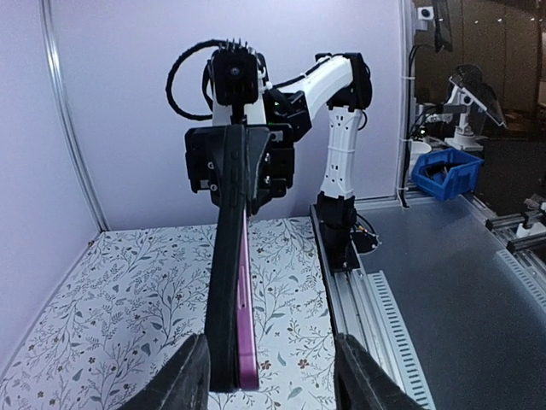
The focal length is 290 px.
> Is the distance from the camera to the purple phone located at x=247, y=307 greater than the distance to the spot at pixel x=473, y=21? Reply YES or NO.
NO.
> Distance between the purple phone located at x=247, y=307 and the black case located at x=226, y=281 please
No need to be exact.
14 millimeters.
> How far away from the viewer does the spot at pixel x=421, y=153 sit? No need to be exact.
981 millimeters.
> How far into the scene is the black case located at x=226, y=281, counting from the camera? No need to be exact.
117 millimeters.
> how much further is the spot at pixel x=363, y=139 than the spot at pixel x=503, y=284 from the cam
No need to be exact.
308 millimeters.
